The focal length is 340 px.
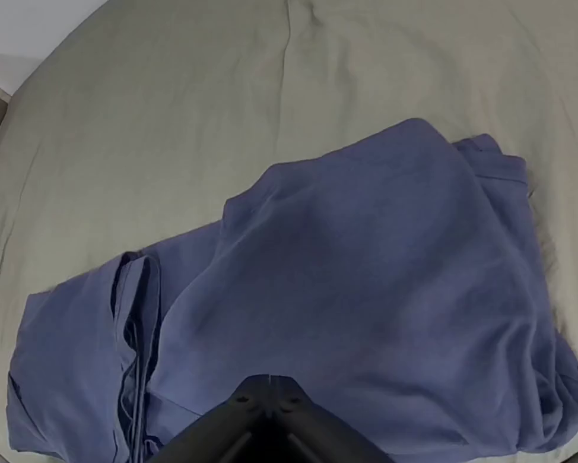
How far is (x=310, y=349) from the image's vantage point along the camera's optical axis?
166 millimetres

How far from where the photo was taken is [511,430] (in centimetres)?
11.2

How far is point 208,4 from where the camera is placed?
424 mm

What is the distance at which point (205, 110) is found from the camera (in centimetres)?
31.1

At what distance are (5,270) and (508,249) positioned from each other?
1.905ft

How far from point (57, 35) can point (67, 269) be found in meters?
1.042

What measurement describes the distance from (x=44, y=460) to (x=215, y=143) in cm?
37.0

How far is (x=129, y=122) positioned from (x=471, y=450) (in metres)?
0.439

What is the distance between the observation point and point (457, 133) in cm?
20.4

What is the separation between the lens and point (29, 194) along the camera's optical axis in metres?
0.431

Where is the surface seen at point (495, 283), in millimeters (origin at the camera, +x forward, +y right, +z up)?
(136, 95, -23)

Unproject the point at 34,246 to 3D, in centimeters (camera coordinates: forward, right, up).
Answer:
(36.3, -33.7, -1.8)

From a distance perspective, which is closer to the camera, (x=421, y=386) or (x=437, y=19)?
(x=421, y=386)

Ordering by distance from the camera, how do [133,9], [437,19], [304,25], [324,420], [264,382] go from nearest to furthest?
1. [324,420]
2. [264,382]
3. [437,19]
4. [304,25]
5. [133,9]

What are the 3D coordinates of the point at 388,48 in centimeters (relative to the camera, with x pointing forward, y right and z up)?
(25.4, 8.6, 15.5)

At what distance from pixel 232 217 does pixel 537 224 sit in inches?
7.66

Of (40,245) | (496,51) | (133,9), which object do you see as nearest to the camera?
(496,51)

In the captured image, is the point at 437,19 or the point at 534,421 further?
the point at 437,19

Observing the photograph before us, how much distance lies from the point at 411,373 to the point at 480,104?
0.184 m

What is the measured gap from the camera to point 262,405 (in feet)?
0.271

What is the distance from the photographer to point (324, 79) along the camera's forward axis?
10.46 inches

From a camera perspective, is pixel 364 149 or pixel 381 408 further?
pixel 364 149

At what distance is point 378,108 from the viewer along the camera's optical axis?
234 mm
